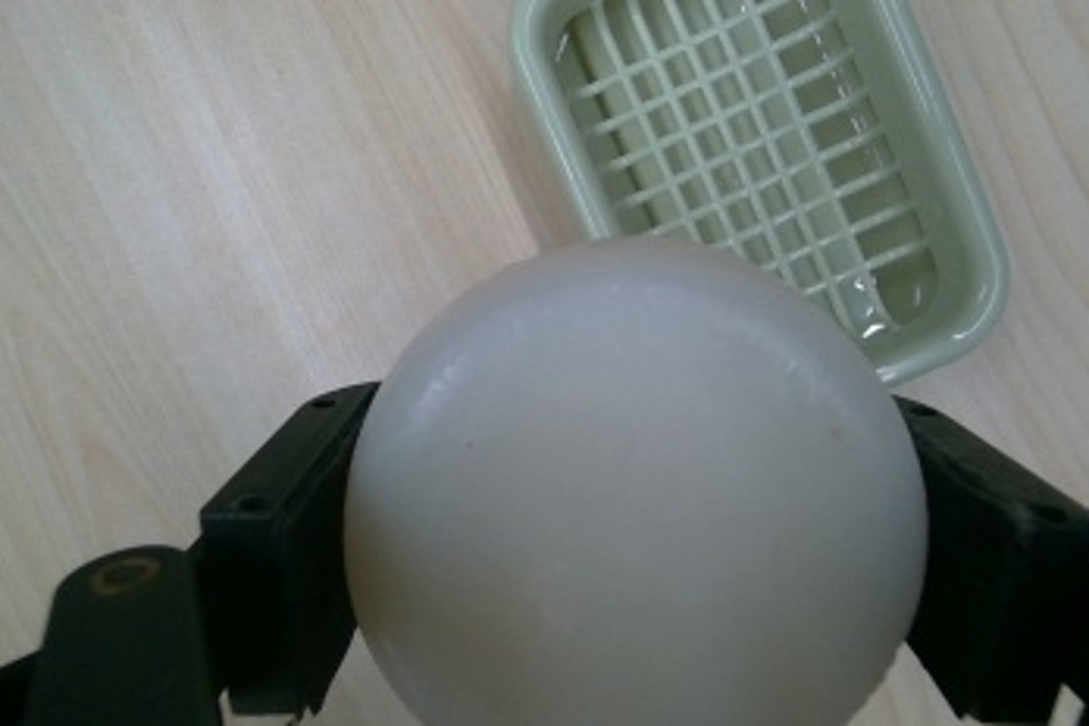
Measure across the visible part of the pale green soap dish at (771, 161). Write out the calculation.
Physical size ~ 9.5 cm
Edges: (571, 194), (984, 194)
Size in pixels = 984 - 571 = 413 px
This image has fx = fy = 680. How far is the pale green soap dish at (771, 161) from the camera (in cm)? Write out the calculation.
Distance from the camera = focal length * physical size / size in pixels = 680 * 9.5 / 413 = 15.6 cm
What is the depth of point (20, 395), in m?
0.199
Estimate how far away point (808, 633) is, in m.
0.071
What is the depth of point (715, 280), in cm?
7.2
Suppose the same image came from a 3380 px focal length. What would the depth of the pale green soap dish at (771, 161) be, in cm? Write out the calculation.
Distance from the camera = focal length * physical size / size in pixels = 3380 * 9.5 / 413 = 77.7 cm
